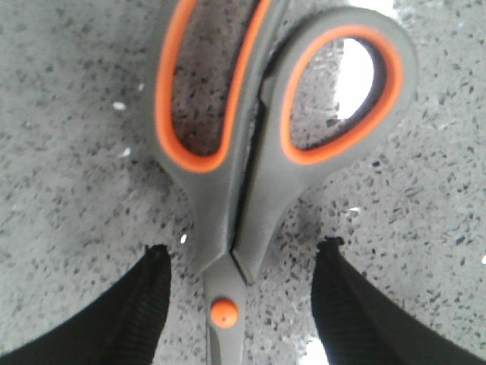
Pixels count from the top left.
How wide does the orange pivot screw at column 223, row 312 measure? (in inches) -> approx. 0.4in
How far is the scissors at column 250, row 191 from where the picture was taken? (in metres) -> approx. 0.126m
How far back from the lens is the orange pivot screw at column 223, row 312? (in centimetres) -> approx. 13.9cm
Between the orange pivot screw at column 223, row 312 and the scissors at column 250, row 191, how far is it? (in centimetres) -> approx. 4.9cm
